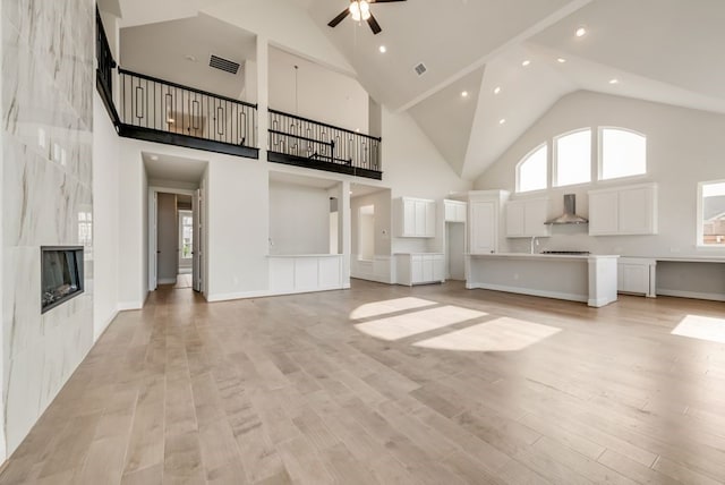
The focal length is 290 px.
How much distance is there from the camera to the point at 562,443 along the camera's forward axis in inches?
60.2

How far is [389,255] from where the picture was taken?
8102 mm

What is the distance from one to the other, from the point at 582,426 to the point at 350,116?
33.4ft

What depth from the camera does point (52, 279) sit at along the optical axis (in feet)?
6.88

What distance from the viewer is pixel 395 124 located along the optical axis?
8.26 metres

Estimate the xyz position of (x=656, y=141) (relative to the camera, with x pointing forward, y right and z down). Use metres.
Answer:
(6.43, 6.46, -2.23)

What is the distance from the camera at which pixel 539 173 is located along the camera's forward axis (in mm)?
8570

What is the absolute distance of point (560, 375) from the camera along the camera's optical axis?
2.37m

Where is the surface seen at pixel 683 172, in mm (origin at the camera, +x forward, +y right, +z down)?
(6086, 6677, -1449)

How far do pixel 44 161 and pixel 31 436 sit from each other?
5.39 feet

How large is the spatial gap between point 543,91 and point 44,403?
1002 centimetres

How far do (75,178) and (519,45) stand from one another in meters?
7.51

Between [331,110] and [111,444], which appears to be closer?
[111,444]

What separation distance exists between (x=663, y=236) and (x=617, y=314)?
3363 mm

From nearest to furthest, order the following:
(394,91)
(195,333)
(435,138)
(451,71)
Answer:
(195,333), (451,71), (394,91), (435,138)

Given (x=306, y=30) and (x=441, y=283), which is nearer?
(x=306, y=30)

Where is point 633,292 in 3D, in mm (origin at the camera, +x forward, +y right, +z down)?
(6371, 5905, 1097)

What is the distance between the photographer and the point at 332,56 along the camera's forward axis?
280 inches

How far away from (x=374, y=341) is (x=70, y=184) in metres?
3.06

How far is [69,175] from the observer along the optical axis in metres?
2.36

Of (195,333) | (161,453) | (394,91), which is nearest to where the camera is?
(161,453)

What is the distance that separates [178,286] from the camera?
7.67 metres
